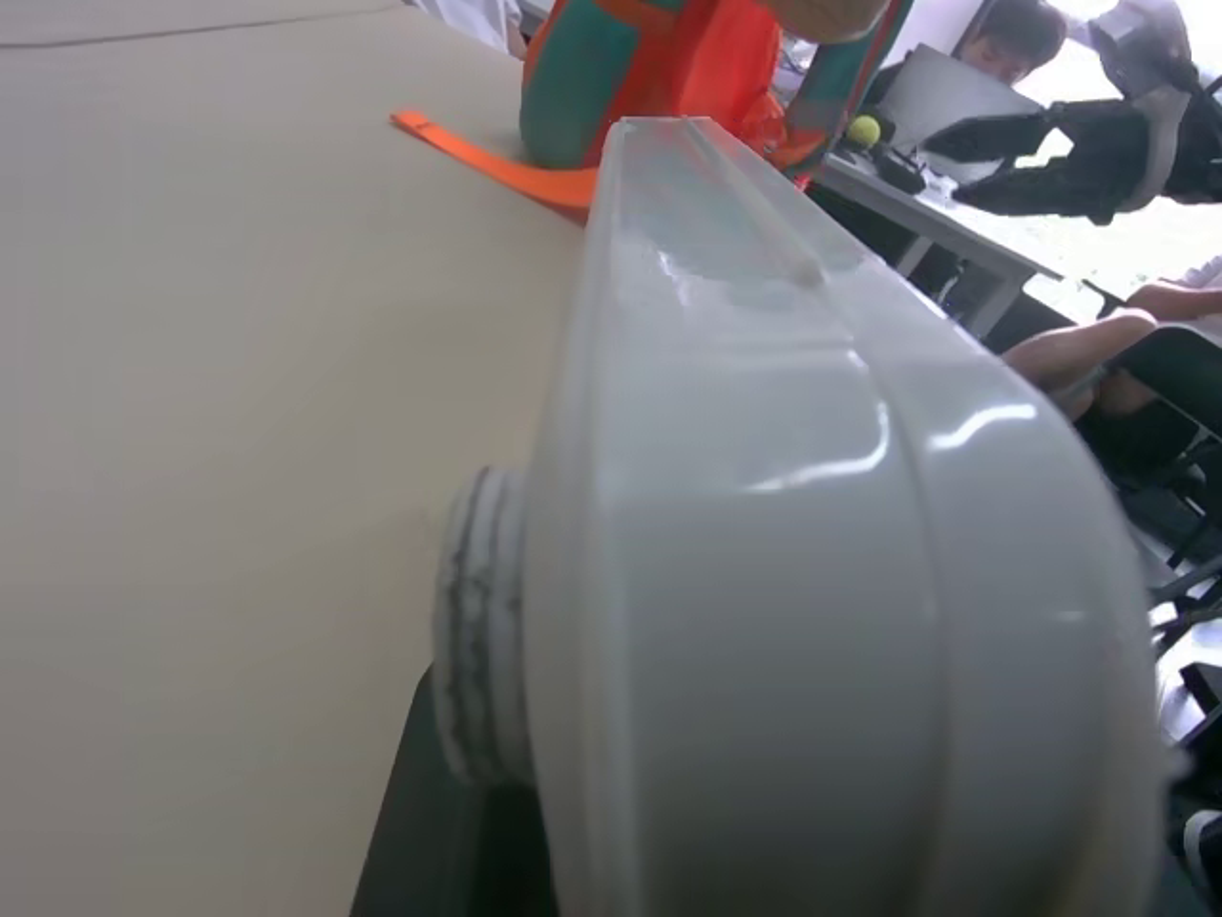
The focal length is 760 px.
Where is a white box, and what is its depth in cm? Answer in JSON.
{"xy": [802, 575], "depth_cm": 5.1}
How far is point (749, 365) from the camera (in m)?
0.065
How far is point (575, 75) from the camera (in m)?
0.405
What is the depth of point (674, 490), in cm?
5.4
